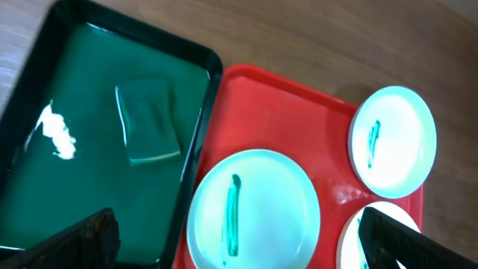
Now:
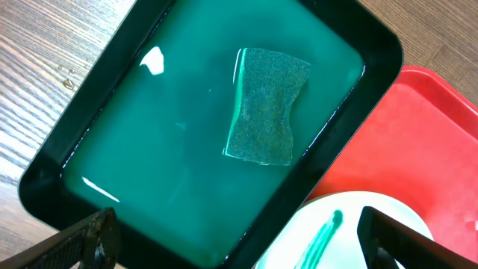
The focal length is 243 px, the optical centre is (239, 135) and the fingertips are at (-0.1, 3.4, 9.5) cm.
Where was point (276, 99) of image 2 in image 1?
[152, 109]
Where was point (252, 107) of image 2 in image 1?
[137, 121]
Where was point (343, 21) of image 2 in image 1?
[179, 49]
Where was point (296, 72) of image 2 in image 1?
[158, 88]
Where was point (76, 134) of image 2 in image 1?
out of view
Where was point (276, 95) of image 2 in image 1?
[150, 106]
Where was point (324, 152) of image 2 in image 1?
[200, 136]
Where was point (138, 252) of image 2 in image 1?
out of view
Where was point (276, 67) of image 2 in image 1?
[143, 89]
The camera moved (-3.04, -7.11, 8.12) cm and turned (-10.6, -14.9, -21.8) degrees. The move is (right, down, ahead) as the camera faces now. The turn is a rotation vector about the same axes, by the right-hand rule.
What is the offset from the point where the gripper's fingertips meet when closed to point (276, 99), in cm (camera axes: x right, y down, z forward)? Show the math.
Same point in image 1: (152, 109)
Lens distortion: small
Corrected for the turn = (152, 109) rotated by (10.6, 14.9, 21.8) degrees = (239, 46)
Disparity in y = 46 - 99 = -53 px
Pixels from centre = 46 - 135 = -89 px
Depth = (focal length * move down - pixels from centre * move ahead) / disparity = (243 * (-7.11) - (-89) * 8.12) / (-53) = (-1727.73 - (-722.68)) / (-53) = -1005.05 / (-53) = 19.0 cm
Right of the camera = (x - centre x) * depth / focal length = (276 - 239) * 19.0 / 243 = 2.9 cm
Down from the camera = (y - centre y) * depth / focal length = (99 - 135) * 19.0 / 243 = -2.8 cm
From the fingertips = (right, down, depth) - fingertips = (2.9, -2.8, 19.0) - (-0.1, 3.4, 9.5) = (3.0, -6.2, 9.5) cm
Between the fingers? no
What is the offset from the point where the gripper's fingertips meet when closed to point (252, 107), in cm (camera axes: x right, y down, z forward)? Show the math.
Same point in image 1: (137, 121)
Lens distortion: small
Corrected for the turn = (137, 121) rotated by (10.6, 14.9, 21.8) degrees = (222, 53)
Disparity in y = 53 - 107 = -54 px
Pixels from centre = 53 - 135 = -82 px
Depth = (focal length * move down - pixels from centre * move ahead) / disparity = (243 * (-7.11) - (-82) * 8.12) / (-54) = (-1727.73 - (-665.84)) / (-54) = -1061.89 / (-54) = 19.7 cm
Right of the camera = (x - centre x) * depth / focal length = (252 - 239) * 19.7 / 243 = 1.1 cm
Down from the camera = (y - centre y) * depth / focal length = (107 - 135) * 19.7 / 243 = -2.3 cm
From the fingertips = (right, down, depth) - fingertips = (1.1, -2.3, 19.7) - (-0.1, 3.4, 9.5) = (1.2, -5.7, 10.2) cm
Between the fingers? no
